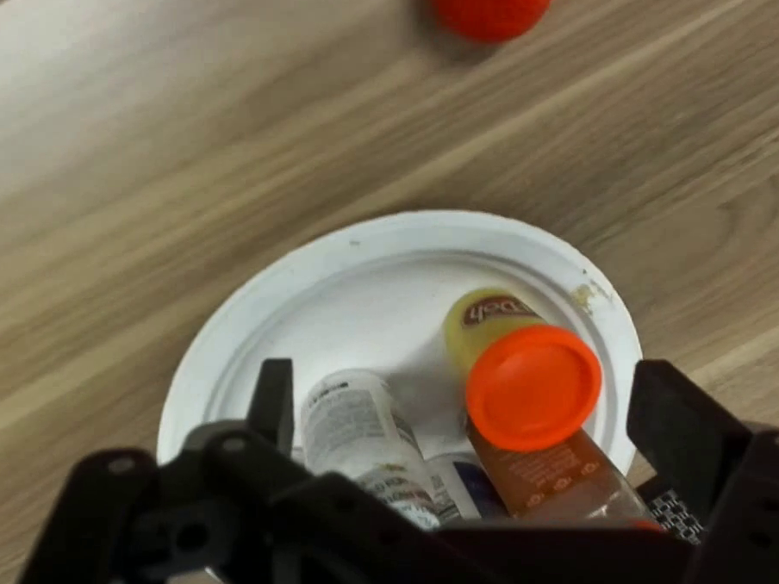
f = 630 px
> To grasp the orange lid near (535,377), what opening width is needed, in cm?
5.0 centimeters wide.
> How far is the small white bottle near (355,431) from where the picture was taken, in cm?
Its depth is about 24.1 centimeters.
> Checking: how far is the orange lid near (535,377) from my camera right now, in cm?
23.2 centimeters, roughly.
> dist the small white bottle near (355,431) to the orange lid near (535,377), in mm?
It's about 70 millimeters.
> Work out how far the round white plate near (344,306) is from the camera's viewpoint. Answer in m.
Looks like 0.264 meters.
